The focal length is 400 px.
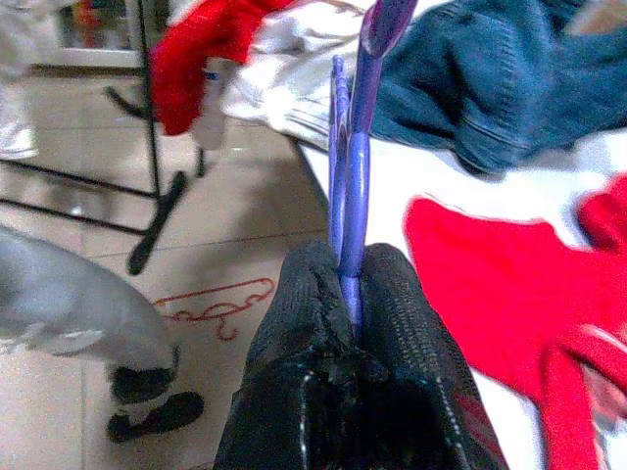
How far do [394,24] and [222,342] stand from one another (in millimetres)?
918

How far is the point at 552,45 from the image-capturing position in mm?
355

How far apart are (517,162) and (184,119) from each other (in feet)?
1.434

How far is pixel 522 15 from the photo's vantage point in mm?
362

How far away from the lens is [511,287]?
29.6cm

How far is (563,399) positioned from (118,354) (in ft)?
1.422

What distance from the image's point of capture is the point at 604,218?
37.4cm

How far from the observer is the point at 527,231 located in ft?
1.117

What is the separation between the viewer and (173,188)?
1.163 meters

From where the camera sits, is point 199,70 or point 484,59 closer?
point 484,59

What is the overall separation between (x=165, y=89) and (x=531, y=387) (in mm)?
513

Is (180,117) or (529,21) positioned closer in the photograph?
(529,21)

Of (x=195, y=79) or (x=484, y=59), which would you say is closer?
(x=484, y=59)

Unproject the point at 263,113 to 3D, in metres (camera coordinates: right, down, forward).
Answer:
(-0.046, -0.112, 0.377)

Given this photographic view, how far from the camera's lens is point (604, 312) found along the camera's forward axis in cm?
30.2

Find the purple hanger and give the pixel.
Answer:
(350, 167)

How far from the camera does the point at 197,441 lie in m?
0.789

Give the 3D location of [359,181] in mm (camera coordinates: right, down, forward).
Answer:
(9, -10, 80)
